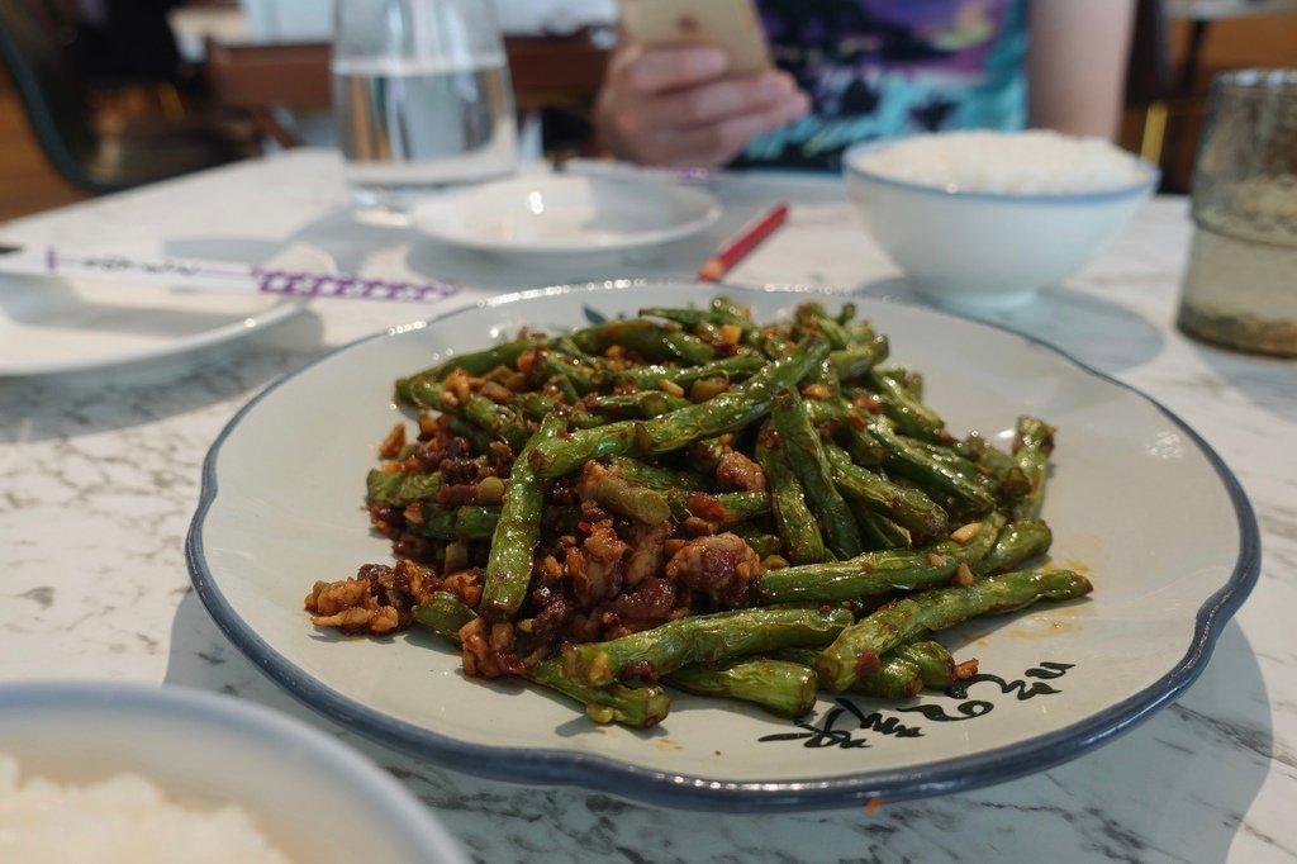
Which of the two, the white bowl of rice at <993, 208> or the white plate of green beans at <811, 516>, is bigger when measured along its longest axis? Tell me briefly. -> The white plate of green beans is bigger.
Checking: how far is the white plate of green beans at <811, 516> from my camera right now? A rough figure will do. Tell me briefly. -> Somewhere near 12 in.
